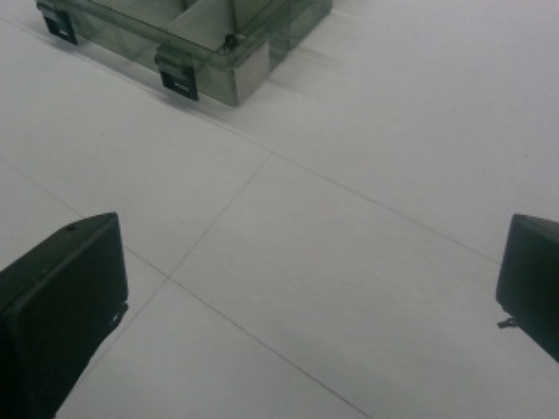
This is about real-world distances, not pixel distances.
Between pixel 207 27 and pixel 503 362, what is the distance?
251 mm

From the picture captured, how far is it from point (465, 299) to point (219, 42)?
0.225 meters

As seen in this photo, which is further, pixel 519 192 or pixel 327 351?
pixel 519 192

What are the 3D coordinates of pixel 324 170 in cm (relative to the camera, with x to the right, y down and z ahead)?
(2.5, -2.3, 21.9)

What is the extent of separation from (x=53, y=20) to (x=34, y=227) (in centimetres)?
16.3

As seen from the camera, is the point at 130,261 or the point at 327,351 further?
the point at 130,261

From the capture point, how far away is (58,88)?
261 mm

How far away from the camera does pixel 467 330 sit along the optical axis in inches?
6.77

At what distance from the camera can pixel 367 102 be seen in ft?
0.802

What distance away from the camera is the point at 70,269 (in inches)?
2.67

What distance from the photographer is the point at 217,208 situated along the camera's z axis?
207 millimetres

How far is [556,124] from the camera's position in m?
0.231

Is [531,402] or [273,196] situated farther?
[273,196]

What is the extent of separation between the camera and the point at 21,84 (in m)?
0.264

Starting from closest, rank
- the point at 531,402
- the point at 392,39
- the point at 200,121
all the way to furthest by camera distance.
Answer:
the point at 531,402 < the point at 200,121 < the point at 392,39

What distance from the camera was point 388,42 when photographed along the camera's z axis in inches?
10.76

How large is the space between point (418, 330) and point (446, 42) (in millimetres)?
209

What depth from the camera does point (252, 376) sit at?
6.47 inches

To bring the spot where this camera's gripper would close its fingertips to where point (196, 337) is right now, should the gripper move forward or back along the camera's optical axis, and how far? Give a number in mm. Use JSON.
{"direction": "forward", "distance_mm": 61}

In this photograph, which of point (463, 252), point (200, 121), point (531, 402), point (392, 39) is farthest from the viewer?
point (392, 39)

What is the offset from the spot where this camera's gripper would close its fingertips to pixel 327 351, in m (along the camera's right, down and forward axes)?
(0.014, 0.057, 0.056)

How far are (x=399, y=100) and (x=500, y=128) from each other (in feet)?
0.204

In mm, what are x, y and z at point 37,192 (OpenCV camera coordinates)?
(-140, -10, 216)

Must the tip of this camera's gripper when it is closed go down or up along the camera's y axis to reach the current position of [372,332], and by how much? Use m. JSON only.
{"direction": "down", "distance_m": 0.049}

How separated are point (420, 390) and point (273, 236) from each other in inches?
3.78

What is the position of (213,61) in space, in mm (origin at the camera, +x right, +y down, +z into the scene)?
(-37, -83, 213)

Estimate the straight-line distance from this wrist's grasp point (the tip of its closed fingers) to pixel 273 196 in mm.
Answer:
99
